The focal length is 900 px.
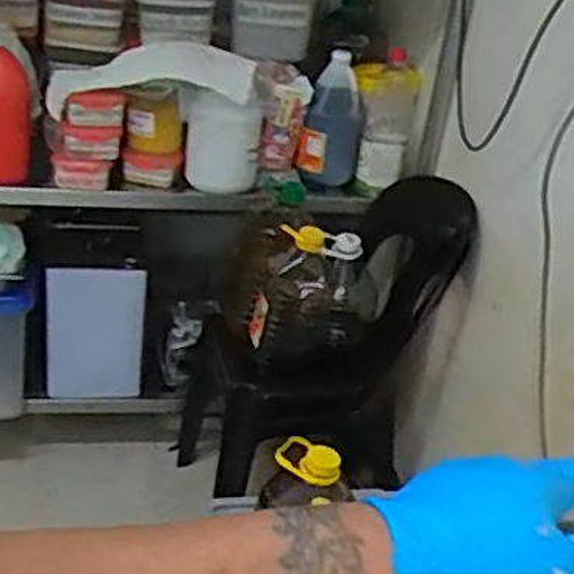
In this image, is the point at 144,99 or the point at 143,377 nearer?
the point at 144,99

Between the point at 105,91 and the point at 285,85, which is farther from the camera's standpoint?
the point at 285,85

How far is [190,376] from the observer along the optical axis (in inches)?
80.99

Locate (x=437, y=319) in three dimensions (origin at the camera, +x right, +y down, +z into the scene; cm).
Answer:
(28.6, 6.3, 173.6)

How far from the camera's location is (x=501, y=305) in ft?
5.562

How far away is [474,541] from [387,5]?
1.798 metres

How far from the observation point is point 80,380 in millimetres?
1987

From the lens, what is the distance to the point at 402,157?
1892mm

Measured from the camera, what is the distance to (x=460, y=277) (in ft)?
5.597

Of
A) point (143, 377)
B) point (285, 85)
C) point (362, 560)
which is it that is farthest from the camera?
point (143, 377)

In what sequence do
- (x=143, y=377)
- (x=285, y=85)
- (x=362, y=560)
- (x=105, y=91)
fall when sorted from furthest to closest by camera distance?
(x=143, y=377) → (x=285, y=85) → (x=105, y=91) → (x=362, y=560)

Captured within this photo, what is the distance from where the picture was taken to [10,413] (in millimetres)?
2035

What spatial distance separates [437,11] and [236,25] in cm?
44.1

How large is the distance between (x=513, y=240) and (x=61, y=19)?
0.961 meters

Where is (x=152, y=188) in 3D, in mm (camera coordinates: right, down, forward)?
(-264, -193, 1767)

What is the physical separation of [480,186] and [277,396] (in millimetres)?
551

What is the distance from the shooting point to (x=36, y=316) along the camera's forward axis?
184.6 cm

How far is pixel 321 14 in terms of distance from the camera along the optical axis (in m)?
2.078

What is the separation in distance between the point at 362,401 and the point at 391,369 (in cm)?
9.0

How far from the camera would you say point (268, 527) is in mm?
411

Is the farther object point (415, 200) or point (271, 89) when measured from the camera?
point (415, 200)

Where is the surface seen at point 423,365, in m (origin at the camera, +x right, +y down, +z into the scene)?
(0.261, 0.151, 1.744)

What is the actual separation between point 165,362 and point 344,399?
1.683 ft
